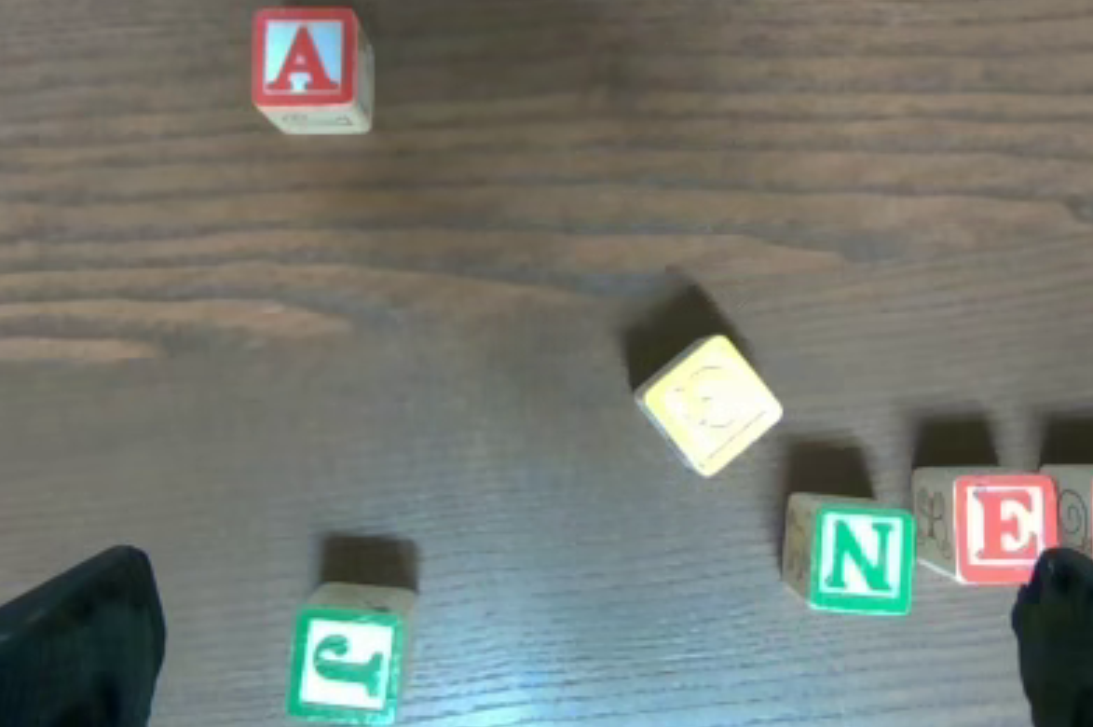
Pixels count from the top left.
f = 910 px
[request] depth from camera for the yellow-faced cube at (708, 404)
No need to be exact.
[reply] 10 inches
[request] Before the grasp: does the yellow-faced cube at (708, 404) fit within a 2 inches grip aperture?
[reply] yep
